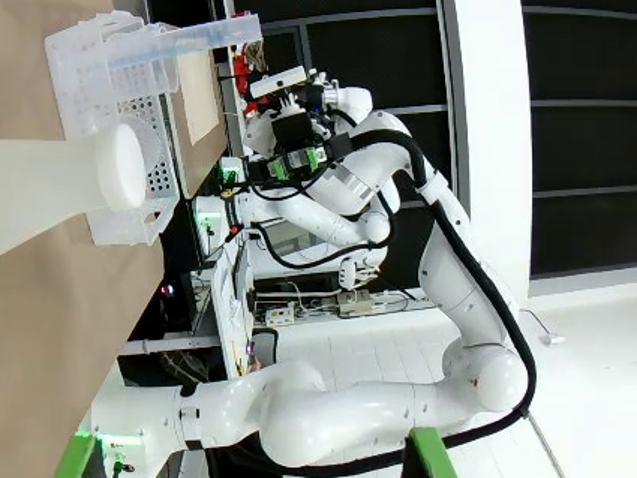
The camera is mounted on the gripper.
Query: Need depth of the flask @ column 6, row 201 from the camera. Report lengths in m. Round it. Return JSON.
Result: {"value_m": 0.3}
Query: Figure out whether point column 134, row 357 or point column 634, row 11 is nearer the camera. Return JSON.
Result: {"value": "point column 134, row 357"}
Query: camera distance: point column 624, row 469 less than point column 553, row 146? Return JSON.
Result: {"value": true}
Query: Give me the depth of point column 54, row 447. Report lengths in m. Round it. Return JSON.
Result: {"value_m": 0.4}
